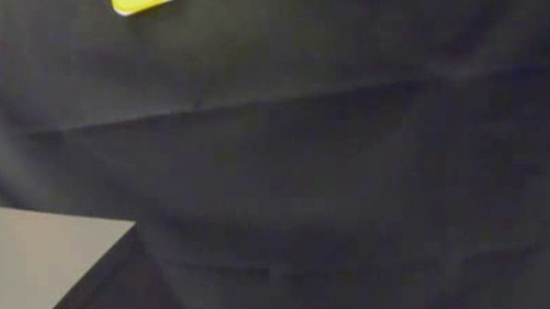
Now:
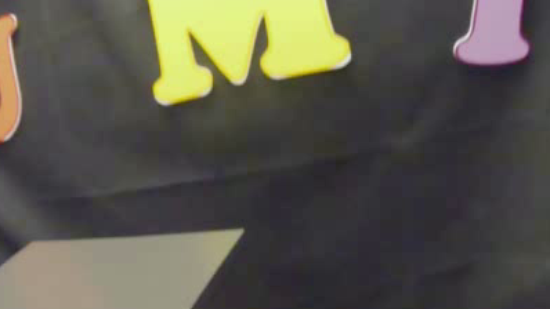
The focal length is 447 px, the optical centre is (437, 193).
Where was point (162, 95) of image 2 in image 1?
[121, 4]
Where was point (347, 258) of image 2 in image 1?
[369, 230]
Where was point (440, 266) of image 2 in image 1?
[495, 250]
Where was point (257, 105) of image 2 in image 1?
[246, 12]
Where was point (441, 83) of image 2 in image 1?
out of view
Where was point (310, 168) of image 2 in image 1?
[318, 105]
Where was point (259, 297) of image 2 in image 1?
[256, 267]
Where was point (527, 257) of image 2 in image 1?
out of view
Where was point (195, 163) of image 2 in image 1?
[167, 94]
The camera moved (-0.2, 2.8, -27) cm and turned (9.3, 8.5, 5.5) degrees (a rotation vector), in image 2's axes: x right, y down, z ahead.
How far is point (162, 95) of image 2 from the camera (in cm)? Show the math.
Same point in image 1: (121, 4)
Lens distortion: too large to triangulate
Estimated depth ≈ 65.6 cm
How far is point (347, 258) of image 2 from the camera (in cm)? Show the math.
Same point in image 1: (369, 230)
Lens distortion: too large to triangulate
Estimated depth ≈ 88.8 cm
